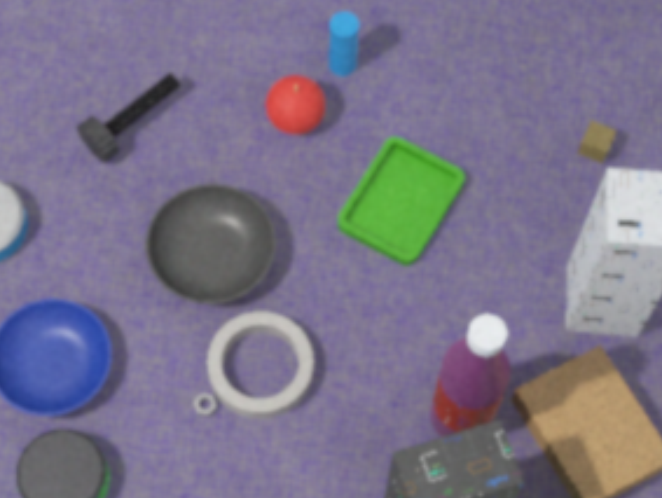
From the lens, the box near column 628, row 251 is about 133 cm away.
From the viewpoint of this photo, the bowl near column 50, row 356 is 149 cm away.
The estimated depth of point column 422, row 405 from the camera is 148 cm.
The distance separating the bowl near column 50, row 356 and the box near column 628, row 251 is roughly 56 cm.
